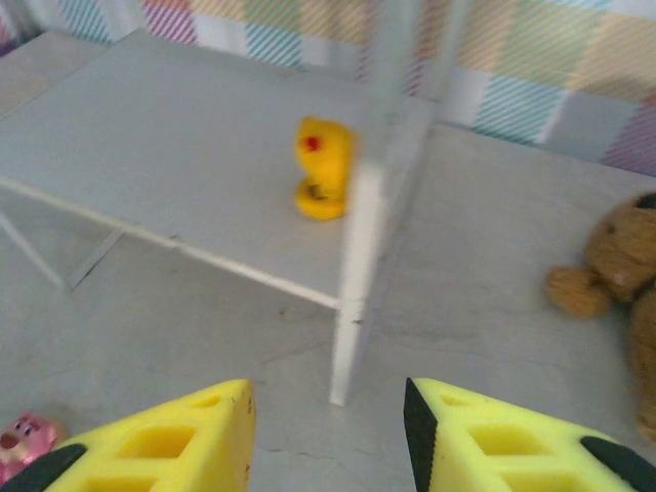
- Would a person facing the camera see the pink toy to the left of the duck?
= no
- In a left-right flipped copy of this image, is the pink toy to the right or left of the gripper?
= right
